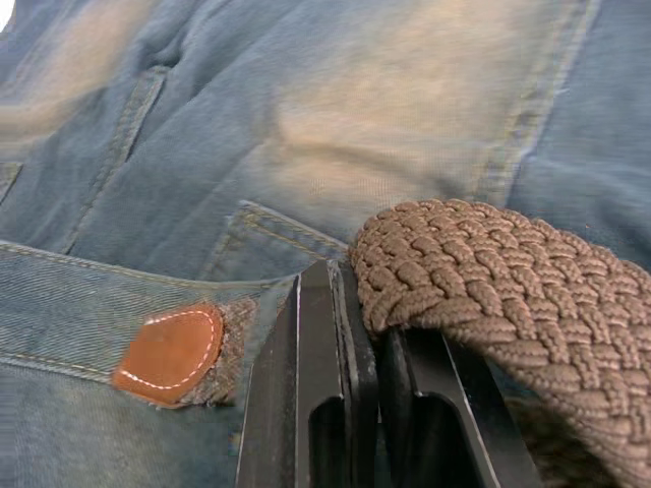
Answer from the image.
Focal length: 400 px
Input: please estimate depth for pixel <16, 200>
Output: 20.5 cm
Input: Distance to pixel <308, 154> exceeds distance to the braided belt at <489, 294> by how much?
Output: 11.5 cm
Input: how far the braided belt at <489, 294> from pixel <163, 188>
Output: 15.4 cm
